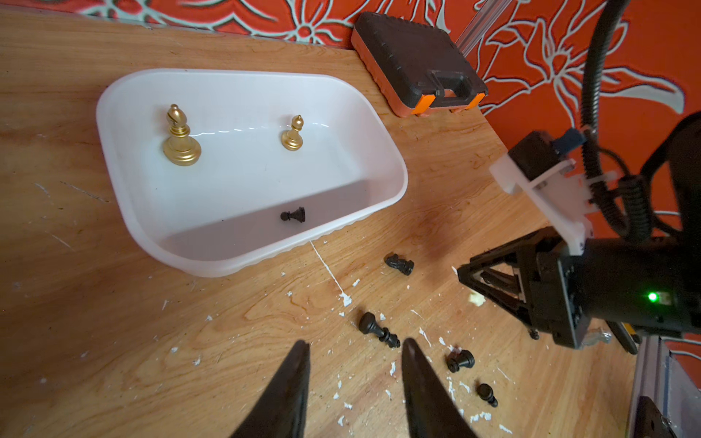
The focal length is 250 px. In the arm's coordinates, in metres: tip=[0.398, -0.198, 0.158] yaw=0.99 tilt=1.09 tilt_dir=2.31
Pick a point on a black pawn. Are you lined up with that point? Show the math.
Black pawn: at (294, 216)
Spot straight below the gripper: (282, 364)
Error right in the picture ≈ -0.009 m, after correcting for the viewing angle (in raw pixels, the point is right of the landing spot)
Error up in the picture ≈ 0.123 m
Picture right, in the arm's axes = (cos(yaw), sin(yaw)) = (cos(0.99), sin(0.99)) = (0.549, 0.836)
Picture up, in the arm's axes = (-sin(yaw), cos(yaw)) = (-0.836, 0.549)
Move = error right × picture right + error up × picture up = -0.009 × (0.549, 0.836) + 0.123 × (-0.836, 0.549) = (-0.108, 0.060) m
Target = tip + move = (0.398, -0.198) + (-0.108, 0.060) = (0.290, -0.138) m
Distance to move = √((-0.108)² + 0.060²) = 0.124 m
Lined up (within 0.02 m)? 0.124 ≥ 0.02, so no
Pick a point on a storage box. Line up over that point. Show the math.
Storage box: at (394, 167)
Spot straight below the gripper: (282, 364)
Error right in the picture ≈ 0.088 m
Error up in the picture ≈ 0.182 m
Picture right, in the arm's axes = (cos(yaw), sin(yaw)) = (cos(0.99), sin(0.99)) = (0.549, 0.836)
Picture up, in the arm's axes = (-sin(yaw), cos(yaw)) = (-0.836, 0.549)
Move = error right × picture right + error up × picture up = 0.088 × (0.549, 0.836) + 0.182 × (-0.836, 0.549) = (-0.104, 0.173) m
Target = tip + move = (0.398, -0.198) + (-0.104, 0.173) = (0.294, -0.025) m
Distance to move = √((-0.104)² + 0.173²) = 0.202 m
Lined up before the move (within 0.02 m)? 0.202 ≥ 0.02, so no
